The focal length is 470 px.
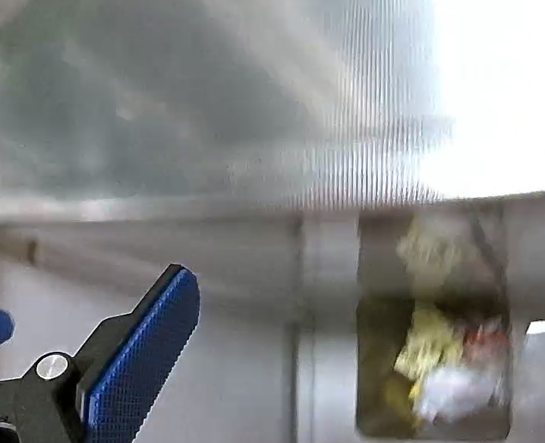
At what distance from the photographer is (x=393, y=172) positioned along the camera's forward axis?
0.450 ft

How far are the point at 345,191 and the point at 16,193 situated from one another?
21.3 centimetres

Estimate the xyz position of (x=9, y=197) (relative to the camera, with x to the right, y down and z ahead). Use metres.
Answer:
(-0.167, -0.007, 0.260)

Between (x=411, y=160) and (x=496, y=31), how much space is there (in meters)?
0.052

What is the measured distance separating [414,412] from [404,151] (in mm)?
540

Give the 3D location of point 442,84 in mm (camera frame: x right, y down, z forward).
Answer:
(53, -43, 135)

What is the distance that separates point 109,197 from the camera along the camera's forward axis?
0.668ft

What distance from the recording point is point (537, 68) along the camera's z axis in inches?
4.70

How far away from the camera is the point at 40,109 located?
0.267 m

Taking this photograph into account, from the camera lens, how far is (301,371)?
994 mm

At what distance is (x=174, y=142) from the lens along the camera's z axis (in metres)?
0.190

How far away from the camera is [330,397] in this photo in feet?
3.108

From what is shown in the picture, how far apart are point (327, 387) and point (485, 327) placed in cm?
45.4

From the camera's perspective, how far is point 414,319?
648 millimetres

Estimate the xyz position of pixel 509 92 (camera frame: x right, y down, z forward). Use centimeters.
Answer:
(7.1, -3.8, 12.3)

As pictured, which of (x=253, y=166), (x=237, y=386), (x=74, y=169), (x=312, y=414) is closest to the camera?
(x=253, y=166)

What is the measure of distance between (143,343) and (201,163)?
9.7 centimetres

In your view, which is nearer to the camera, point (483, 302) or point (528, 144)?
point (528, 144)

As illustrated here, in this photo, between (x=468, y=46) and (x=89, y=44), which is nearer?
(x=468, y=46)

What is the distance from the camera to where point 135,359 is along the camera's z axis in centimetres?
9.0

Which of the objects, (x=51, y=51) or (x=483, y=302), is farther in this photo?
(x=483, y=302)

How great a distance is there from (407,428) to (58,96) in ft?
1.793

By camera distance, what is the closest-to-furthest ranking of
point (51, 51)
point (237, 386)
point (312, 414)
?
point (51, 51), point (237, 386), point (312, 414)
